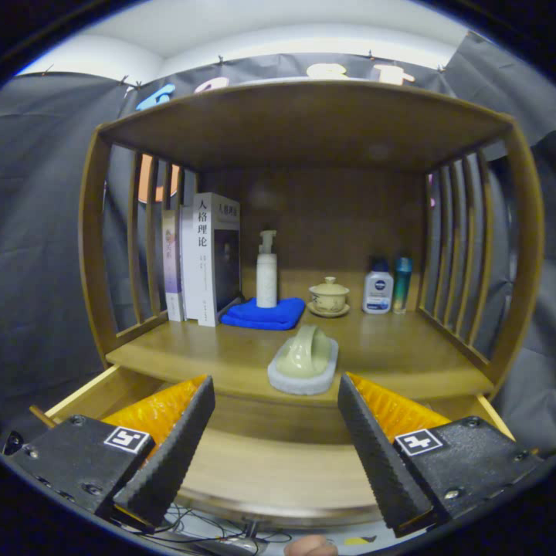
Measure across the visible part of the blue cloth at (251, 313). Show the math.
Physical span ≈ 14.5 cm
Endpoints: (225, 313), (301, 313)
Apparent span = 301 − 225 = 76 px
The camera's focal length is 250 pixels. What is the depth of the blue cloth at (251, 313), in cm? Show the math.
Distance from the camera = focal length × physical span / apparent span = 250 × 14.5 / 76 = 47.7 cm
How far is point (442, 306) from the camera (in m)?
0.394
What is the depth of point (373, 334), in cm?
40.5
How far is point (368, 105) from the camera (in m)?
0.203
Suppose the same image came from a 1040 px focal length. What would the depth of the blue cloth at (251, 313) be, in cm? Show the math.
Distance from the camera = focal length × physical span / apparent span = 1040 × 14.5 / 76 = 198.4 cm
